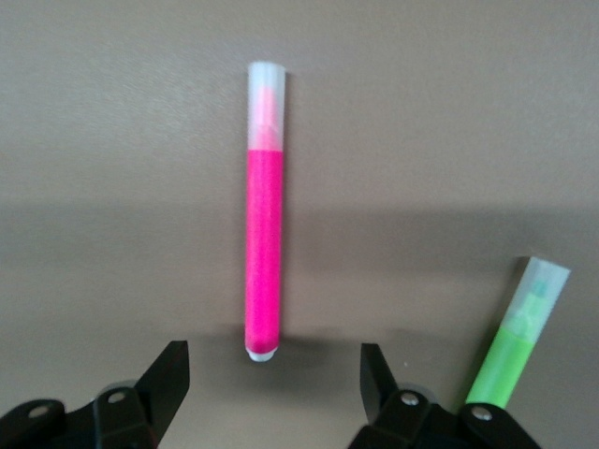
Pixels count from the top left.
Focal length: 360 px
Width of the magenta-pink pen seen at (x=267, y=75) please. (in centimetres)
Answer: 1.5
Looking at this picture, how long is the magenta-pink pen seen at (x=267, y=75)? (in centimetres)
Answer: 13.2
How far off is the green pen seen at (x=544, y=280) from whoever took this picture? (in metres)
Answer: 0.155
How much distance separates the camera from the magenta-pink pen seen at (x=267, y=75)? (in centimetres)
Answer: 14.8
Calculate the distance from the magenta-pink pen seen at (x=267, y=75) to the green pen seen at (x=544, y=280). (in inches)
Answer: 5.8
